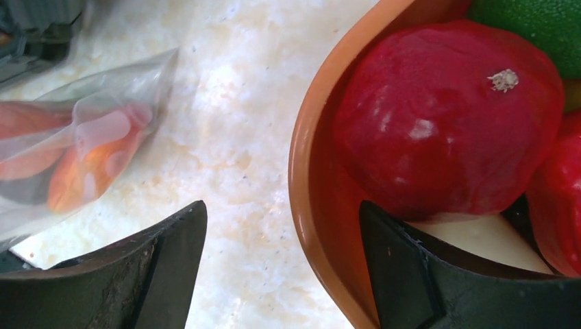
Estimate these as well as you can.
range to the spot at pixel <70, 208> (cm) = 25.5
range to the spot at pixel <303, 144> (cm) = 12.4
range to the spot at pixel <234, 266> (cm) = 32.8
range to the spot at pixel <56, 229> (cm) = 39.3
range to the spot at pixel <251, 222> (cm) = 31.5
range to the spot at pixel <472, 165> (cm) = 10.0
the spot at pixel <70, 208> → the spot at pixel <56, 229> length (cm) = 19.1
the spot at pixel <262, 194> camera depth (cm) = 30.7
